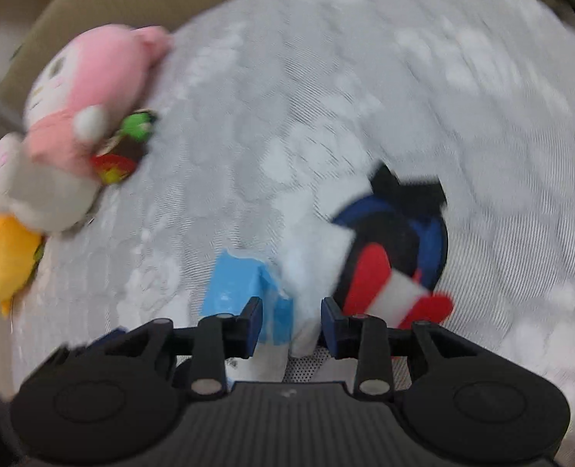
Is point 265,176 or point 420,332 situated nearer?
point 420,332

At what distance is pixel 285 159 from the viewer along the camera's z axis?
0.272 meters

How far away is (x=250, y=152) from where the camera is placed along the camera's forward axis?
11.61 inches

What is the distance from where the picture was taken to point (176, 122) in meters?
0.371

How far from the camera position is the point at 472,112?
21.0 cm

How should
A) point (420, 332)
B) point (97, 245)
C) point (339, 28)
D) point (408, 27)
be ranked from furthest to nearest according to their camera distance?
1. point (97, 245)
2. point (339, 28)
3. point (408, 27)
4. point (420, 332)

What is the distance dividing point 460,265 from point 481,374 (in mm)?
156

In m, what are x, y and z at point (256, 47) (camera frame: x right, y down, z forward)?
(-0.047, -0.277, 0.360)

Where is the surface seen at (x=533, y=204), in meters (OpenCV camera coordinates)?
(0.201, -0.025, 0.168)

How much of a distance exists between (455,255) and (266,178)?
184 millimetres

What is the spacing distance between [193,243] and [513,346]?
30.5cm

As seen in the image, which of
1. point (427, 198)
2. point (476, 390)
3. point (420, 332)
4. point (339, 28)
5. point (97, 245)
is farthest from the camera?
point (97, 245)

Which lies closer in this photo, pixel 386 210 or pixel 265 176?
pixel 386 210

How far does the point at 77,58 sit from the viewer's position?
11.53 inches

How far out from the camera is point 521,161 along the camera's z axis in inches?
7.11

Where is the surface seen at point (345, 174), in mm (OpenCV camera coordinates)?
(51, -52, 242)

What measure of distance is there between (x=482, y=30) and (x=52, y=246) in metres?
0.801

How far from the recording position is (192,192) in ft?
1.019

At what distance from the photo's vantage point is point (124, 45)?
339 mm

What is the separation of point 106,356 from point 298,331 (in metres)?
0.152

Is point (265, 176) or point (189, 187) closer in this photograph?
point (265, 176)

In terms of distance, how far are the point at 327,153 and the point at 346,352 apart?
19.8 cm

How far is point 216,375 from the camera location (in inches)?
2.40
